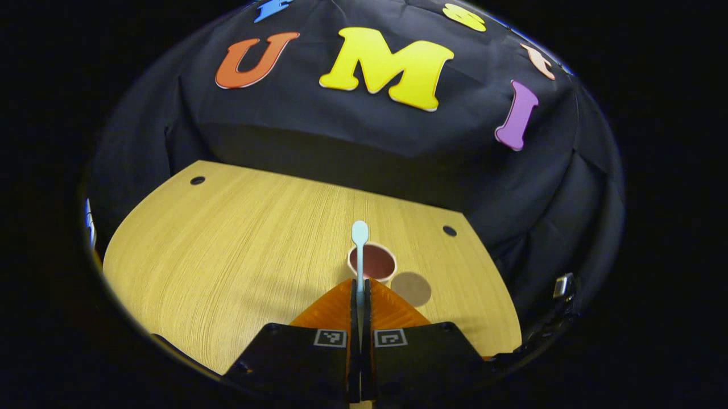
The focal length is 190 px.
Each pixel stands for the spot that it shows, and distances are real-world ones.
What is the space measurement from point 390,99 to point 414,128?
125mm

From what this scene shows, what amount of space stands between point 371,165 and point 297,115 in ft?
0.968

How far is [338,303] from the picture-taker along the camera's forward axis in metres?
0.104

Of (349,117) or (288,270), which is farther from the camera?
(349,117)

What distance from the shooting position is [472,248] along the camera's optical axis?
18.34 inches

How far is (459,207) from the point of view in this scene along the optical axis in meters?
0.670

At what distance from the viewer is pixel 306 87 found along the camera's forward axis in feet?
1.314

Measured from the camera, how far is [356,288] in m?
0.127

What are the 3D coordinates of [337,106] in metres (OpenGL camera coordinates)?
(-0.072, 0.335, -0.445)

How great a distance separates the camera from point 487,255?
0.452m

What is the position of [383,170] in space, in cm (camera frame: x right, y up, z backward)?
(6.9, 14.1, -57.7)

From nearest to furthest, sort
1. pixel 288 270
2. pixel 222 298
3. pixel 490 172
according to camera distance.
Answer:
1. pixel 222 298
2. pixel 288 270
3. pixel 490 172

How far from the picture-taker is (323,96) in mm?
424

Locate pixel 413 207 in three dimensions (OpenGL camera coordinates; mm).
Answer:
(171, 7, -597)

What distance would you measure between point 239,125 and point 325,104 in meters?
0.302

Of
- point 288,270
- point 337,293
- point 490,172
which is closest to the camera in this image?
point 337,293

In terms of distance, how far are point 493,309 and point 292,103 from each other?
32.22 inches

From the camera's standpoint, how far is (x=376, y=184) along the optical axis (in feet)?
1.992

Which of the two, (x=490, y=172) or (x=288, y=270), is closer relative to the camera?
(x=288, y=270)

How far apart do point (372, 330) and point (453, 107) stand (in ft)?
2.076

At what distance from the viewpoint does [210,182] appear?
40.6 cm

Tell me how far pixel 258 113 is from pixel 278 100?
0.081 metres

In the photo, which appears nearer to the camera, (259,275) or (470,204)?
(259,275)
